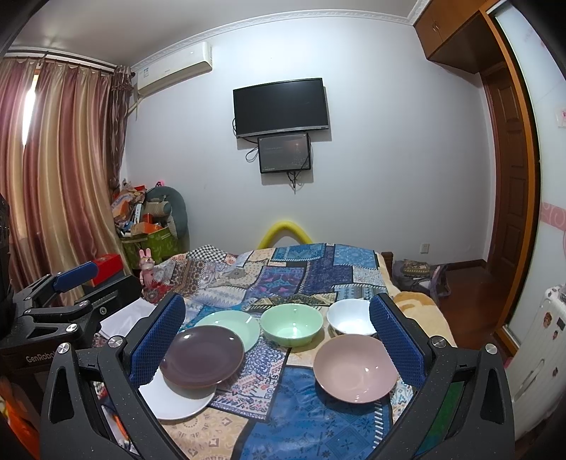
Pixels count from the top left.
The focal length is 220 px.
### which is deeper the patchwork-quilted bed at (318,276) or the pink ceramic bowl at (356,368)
the patchwork-quilted bed

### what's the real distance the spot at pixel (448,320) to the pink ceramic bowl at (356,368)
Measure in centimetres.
roughly 132.7 cm

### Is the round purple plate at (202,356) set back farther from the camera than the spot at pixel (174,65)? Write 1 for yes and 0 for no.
0

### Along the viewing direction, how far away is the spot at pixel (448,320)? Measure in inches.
roughly 42.8 in

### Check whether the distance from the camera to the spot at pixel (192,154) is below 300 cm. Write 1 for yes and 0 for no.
1

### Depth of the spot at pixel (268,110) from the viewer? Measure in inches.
roughly 57.8 in

